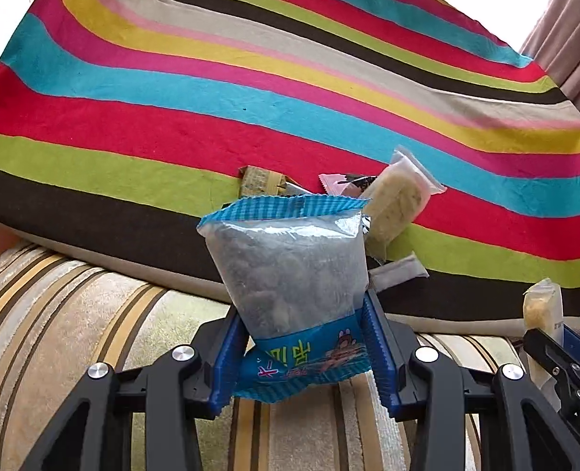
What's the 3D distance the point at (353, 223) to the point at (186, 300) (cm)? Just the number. 11.0
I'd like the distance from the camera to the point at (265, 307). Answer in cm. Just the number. 9.9
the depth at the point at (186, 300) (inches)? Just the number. 6.6
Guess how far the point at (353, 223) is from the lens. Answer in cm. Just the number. 11.7
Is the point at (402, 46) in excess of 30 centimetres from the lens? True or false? True.
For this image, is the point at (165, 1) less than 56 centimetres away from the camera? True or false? True.
